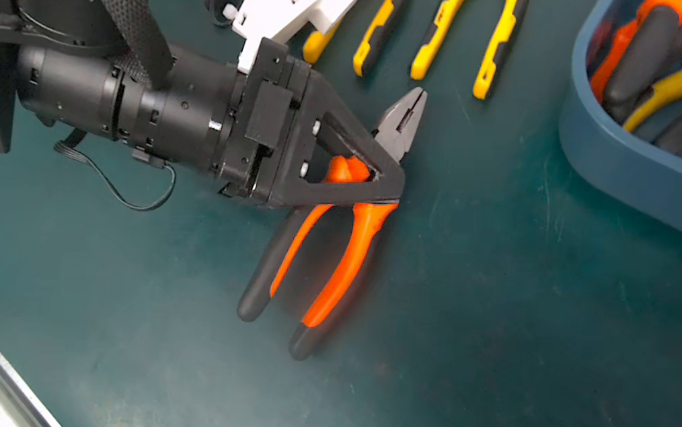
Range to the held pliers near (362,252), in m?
0.270 metres
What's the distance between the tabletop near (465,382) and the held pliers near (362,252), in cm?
8.4 centimetres
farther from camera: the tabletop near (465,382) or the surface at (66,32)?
the tabletop near (465,382)
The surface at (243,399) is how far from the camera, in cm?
26.0 centimetres
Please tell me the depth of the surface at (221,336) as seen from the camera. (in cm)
27.5 centimetres
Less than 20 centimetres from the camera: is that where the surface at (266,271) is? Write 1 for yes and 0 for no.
0
